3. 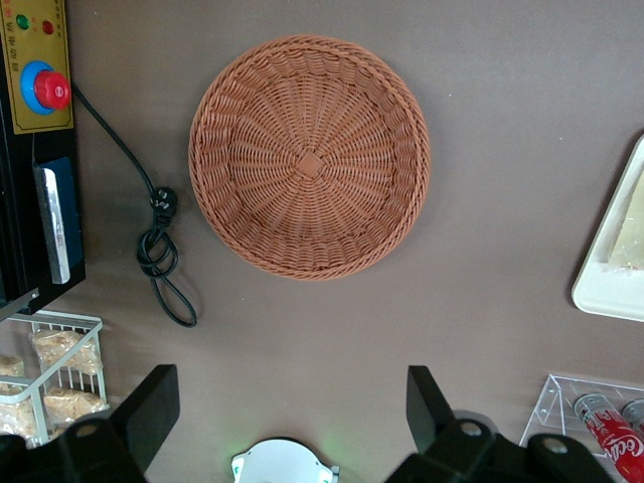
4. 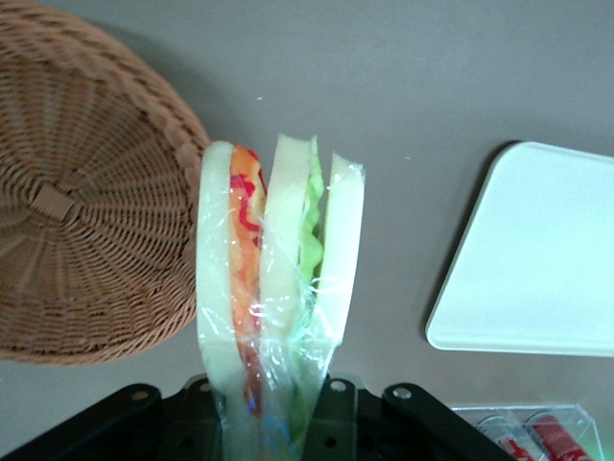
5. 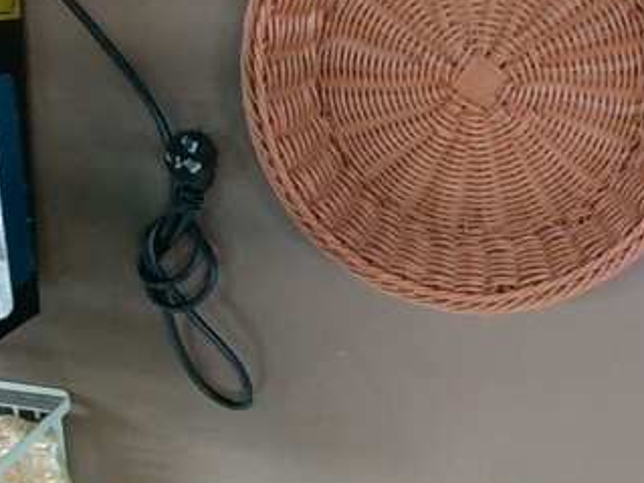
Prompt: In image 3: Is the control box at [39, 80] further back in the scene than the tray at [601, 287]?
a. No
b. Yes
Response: a

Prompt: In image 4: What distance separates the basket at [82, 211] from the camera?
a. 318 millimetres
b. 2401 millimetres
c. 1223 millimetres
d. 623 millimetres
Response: a

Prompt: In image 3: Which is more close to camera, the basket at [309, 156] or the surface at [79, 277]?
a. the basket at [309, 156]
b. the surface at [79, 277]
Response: a

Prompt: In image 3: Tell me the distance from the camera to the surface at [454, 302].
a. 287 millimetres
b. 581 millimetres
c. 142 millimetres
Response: b

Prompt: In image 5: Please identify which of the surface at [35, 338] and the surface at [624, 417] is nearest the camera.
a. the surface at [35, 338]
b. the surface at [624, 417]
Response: b

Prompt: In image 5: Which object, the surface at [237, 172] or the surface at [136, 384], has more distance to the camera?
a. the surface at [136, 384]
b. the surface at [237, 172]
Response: a

